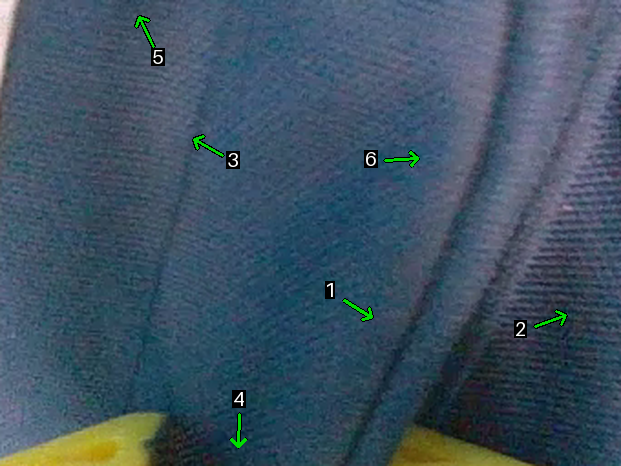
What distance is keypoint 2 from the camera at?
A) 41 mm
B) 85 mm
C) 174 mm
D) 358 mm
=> B)
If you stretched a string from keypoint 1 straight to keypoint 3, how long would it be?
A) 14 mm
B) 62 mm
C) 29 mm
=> C)
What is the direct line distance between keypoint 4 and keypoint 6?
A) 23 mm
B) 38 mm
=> B)
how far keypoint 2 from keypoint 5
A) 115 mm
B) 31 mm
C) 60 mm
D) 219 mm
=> C)
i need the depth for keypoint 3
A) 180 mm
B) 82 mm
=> B)
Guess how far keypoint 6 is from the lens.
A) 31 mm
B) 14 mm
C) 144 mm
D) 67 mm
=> D)
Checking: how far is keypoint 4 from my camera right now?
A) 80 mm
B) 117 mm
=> A)
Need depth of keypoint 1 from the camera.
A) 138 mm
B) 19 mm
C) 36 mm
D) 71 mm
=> D)
